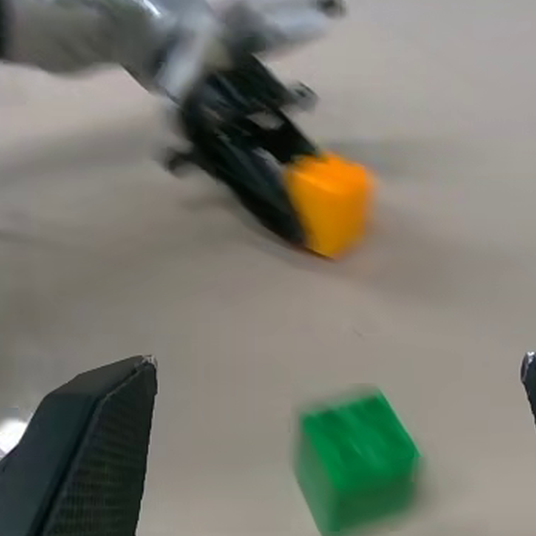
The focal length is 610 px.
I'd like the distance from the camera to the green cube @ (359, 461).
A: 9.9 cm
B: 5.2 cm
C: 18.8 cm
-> C
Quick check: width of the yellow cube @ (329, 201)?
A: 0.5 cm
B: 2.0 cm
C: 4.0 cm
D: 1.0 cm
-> C
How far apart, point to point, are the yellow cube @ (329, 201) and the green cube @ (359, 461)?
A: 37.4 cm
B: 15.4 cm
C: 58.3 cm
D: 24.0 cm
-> B
